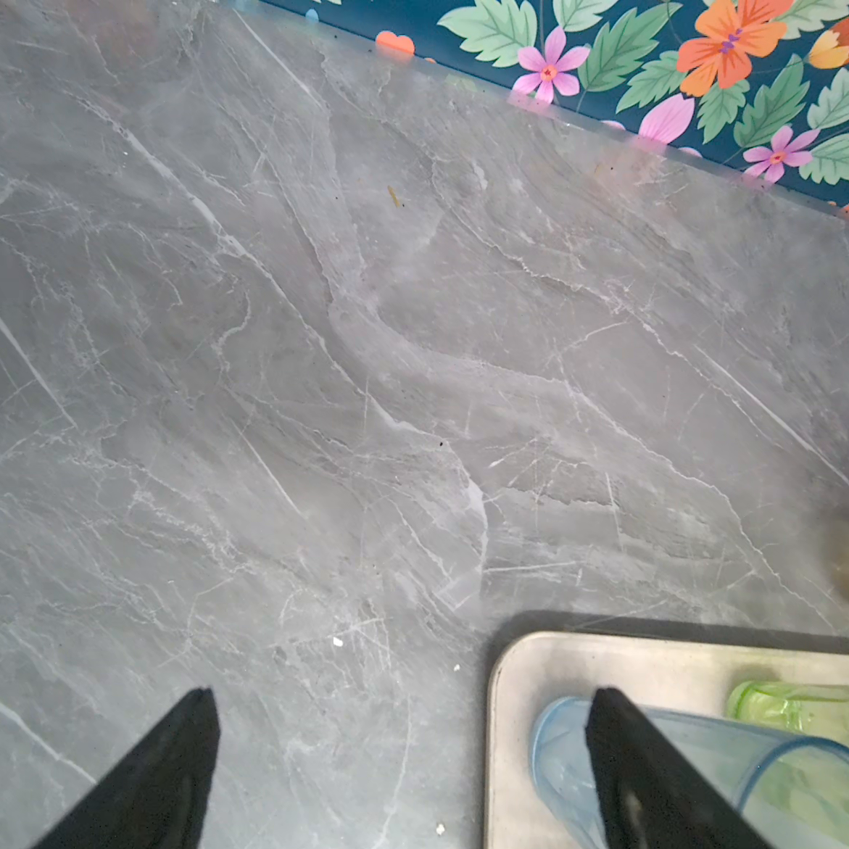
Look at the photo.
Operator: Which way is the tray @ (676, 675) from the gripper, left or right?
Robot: right
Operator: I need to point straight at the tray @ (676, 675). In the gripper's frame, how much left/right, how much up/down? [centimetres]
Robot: right: 17.3; down: 17.7
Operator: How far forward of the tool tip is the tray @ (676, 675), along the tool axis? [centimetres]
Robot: 15.1
